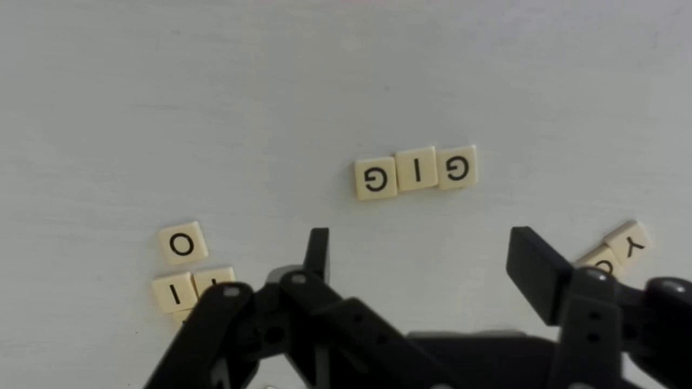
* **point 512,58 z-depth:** 173 millimetres
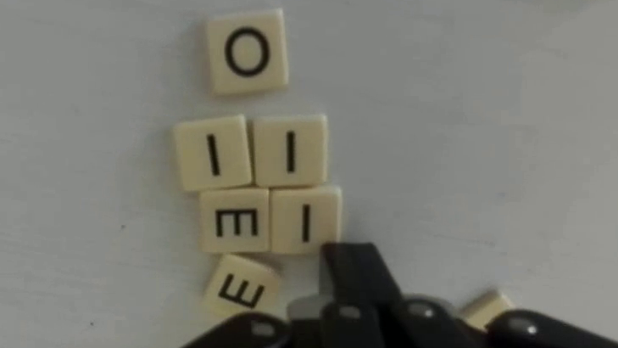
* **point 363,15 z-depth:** 153 millimetres
